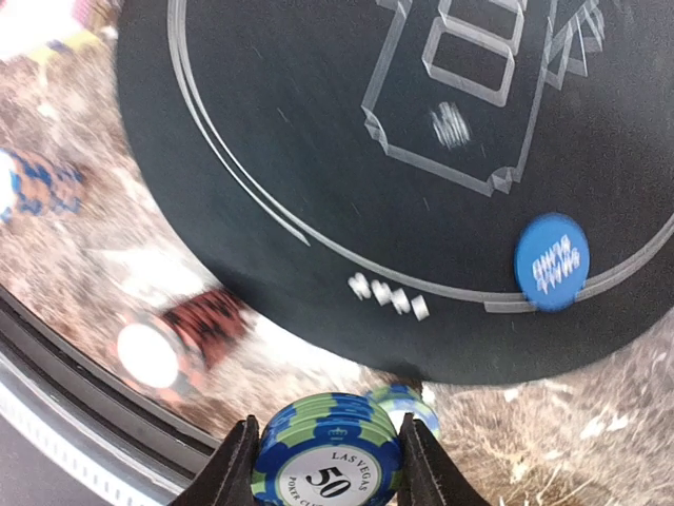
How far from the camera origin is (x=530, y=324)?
0.568 ft

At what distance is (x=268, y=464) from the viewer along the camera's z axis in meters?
0.08

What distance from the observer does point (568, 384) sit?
176 millimetres

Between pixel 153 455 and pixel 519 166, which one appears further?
pixel 153 455

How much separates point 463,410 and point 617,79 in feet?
0.74

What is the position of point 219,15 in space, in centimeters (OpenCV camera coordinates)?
(-6.3, -13.9, 17.2)

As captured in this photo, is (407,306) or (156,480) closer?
(407,306)

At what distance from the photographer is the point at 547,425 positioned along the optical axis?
0.18 metres

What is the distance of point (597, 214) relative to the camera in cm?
16.5

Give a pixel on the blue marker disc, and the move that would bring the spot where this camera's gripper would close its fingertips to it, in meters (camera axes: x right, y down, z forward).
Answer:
(551, 261), offset (0.118, -0.048, 0.072)

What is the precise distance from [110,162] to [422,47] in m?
0.19

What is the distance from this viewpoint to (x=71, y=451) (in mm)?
204

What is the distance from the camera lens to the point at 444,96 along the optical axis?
0.550ft

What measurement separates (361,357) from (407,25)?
179 mm

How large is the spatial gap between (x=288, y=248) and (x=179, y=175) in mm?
72

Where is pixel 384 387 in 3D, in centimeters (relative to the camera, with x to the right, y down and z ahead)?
(3.0, 7.0, 18.0)

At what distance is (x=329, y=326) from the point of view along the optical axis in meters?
0.18

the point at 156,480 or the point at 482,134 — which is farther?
the point at 156,480
